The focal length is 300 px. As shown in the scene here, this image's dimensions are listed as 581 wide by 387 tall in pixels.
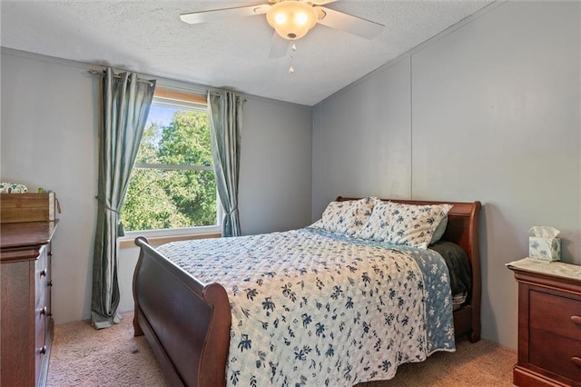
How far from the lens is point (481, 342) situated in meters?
2.28

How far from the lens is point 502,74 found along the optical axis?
224 centimetres

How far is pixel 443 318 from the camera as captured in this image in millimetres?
2031

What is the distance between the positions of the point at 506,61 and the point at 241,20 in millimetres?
1979

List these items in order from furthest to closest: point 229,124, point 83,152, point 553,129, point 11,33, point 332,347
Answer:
point 229,124
point 83,152
point 11,33
point 553,129
point 332,347

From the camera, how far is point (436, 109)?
2689 mm

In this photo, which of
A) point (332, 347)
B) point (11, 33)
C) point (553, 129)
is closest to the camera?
point (332, 347)

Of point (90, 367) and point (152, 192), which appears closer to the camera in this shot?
point (90, 367)

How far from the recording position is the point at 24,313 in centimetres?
134

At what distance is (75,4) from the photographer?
2027 millimetres

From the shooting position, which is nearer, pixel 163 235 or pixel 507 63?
pixel 507 63

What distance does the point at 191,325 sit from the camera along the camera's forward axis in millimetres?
1450

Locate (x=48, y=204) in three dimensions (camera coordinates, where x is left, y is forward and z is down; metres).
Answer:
(1.87, 2.34, 0.09)

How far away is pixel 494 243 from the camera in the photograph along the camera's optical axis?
2.28 m

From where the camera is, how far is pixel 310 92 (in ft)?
12.4

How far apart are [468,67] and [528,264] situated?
5.18 feet

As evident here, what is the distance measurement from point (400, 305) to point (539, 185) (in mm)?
1262

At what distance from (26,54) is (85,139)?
0.81 meters

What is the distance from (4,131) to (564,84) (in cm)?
418

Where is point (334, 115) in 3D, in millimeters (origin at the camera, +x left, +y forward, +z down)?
(-572, 3930, -1008)

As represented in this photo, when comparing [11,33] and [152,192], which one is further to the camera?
[152,192]

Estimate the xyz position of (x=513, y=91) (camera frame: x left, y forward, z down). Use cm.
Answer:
(-160, 218, -73)

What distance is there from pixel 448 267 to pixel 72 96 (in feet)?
11.5
